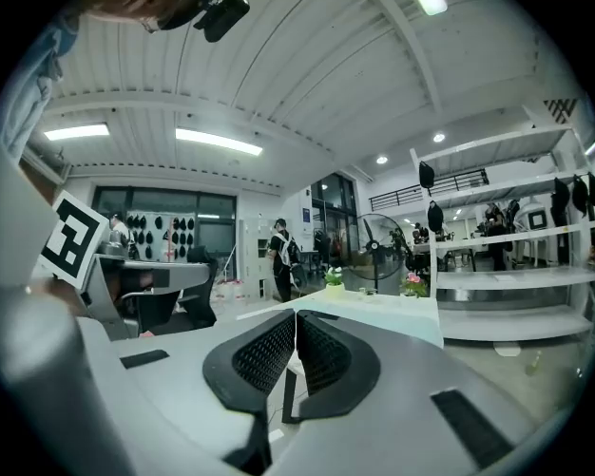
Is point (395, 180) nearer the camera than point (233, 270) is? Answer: no
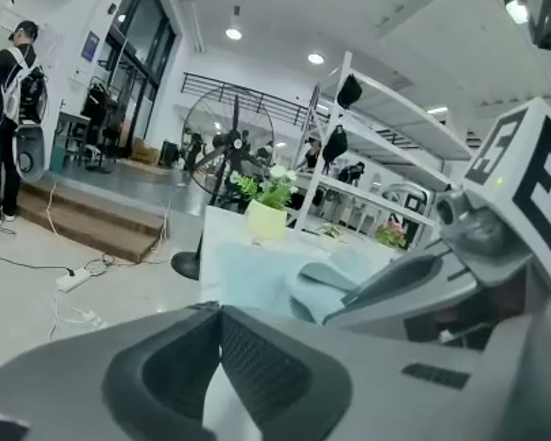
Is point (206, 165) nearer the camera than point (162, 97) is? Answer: yes
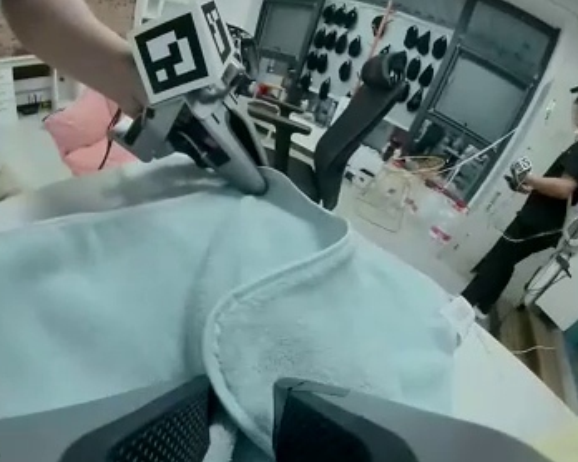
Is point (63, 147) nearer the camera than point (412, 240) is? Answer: yes
